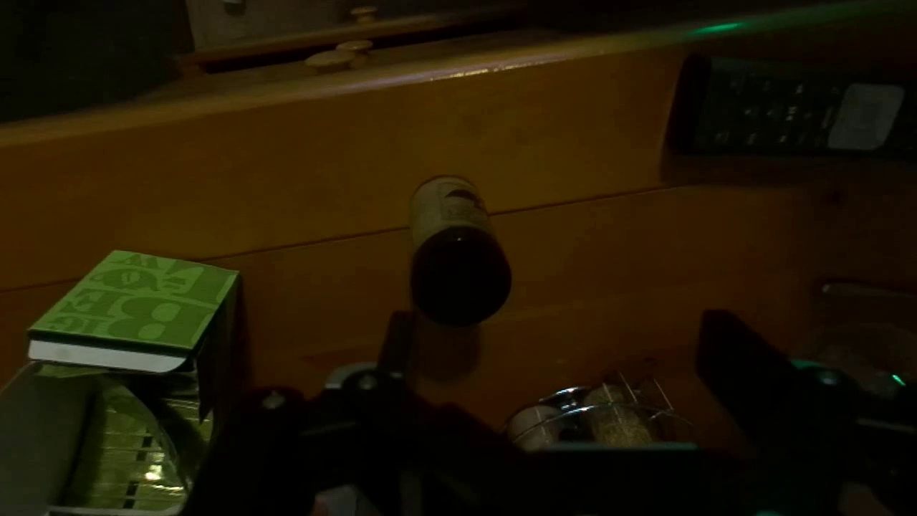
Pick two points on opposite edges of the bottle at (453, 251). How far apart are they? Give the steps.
Actual size ≈ 4.1 cm
Edges: (413, 251), (503, 251)
Apparent size = 503 − 413 = 90 px
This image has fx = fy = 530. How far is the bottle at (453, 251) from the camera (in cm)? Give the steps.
Depth = focal length × actual size ÷ apparent size = 530 × 4.1 ÷ 90 = 24.1 cm
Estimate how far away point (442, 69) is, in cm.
28.0
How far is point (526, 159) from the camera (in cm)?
30.3
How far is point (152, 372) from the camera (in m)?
0.238
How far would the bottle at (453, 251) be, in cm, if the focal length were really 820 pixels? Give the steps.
Depth = focal length × actual size ÷ apparent size = 820 × 4.1 ÷ 90 = 37.4 cm
